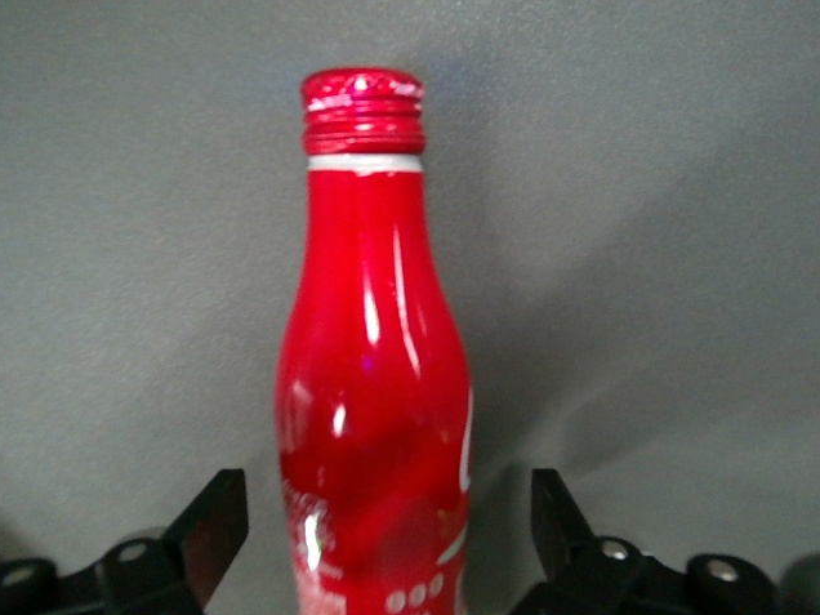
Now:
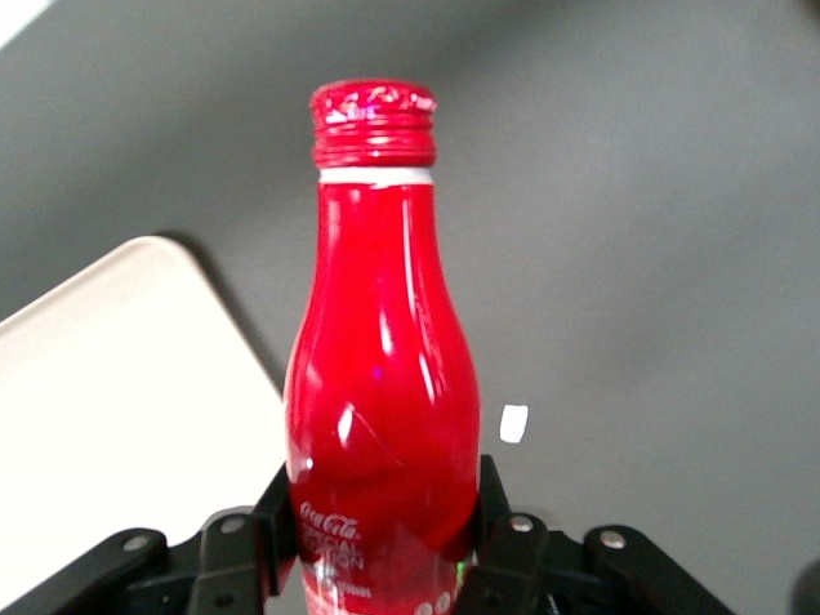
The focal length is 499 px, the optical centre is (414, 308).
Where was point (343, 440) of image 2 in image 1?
moved
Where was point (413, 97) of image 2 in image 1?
moved
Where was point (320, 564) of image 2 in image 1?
moved
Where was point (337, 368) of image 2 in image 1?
moved
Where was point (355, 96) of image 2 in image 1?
moved
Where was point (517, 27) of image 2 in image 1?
out of view
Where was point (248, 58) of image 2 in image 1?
out of view
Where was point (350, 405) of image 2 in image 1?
moved
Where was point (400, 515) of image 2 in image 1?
moved
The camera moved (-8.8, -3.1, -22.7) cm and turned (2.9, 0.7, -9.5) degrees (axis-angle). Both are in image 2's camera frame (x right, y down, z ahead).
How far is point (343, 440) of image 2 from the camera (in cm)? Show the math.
Match in image 1: it moved, so can't triangulate
Depth by eye ≈ 10.8 cm
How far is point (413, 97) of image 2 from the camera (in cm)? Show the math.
Match in image 1: it moved, so can't triangulate
Depth by eye ≈ 10.1 cm
